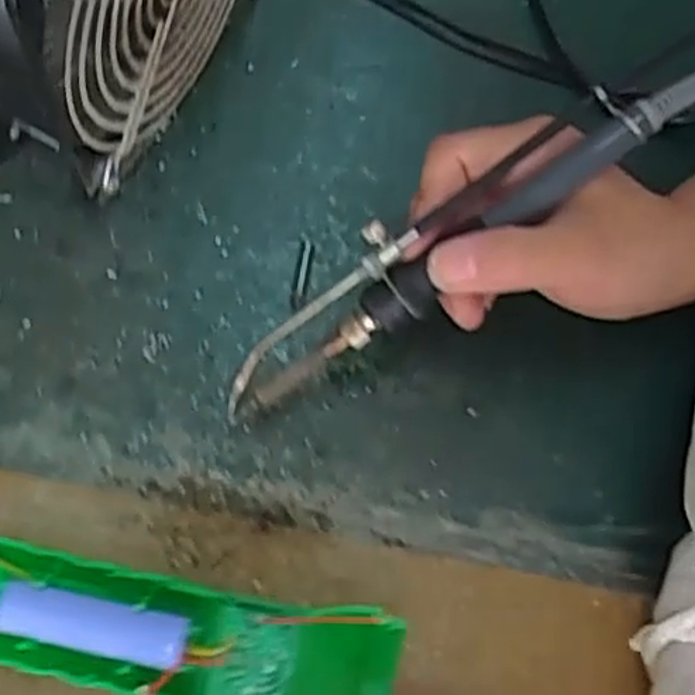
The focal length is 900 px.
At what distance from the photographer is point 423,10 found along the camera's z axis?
42.2 cm

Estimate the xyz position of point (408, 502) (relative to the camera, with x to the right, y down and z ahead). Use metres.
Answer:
(0.024, 0.061, 0.357)

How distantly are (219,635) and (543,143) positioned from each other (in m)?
0.201

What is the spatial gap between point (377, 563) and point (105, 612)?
0.102 m

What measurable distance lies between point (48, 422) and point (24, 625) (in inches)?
3.34

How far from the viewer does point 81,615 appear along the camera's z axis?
0.301 meters

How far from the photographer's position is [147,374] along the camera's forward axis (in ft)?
1.185

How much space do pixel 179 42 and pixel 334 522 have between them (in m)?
0.202

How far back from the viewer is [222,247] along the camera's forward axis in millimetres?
382

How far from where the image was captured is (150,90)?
0.356m

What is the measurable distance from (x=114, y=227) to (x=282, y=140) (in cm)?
8.3

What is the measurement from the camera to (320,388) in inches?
14.54

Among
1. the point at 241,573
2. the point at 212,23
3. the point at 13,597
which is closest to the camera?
the point at 13,597

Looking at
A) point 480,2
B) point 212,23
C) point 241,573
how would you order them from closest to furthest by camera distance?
point 241,573
point 212,23
point 480,2

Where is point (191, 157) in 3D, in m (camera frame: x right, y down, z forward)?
(-0.068, -0.083, 0.389)

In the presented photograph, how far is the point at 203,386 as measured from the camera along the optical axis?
36.2 cm

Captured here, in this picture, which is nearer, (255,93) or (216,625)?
(216,625)

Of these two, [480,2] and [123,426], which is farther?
[480,2]

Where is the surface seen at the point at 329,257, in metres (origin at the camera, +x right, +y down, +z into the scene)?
(-0.008, -0.038, 0.384)

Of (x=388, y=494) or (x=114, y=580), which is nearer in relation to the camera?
(x=114, y=580)

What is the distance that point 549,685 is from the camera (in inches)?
13.03

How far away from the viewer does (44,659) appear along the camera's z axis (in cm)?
30.0

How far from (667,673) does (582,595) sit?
0.048 metres
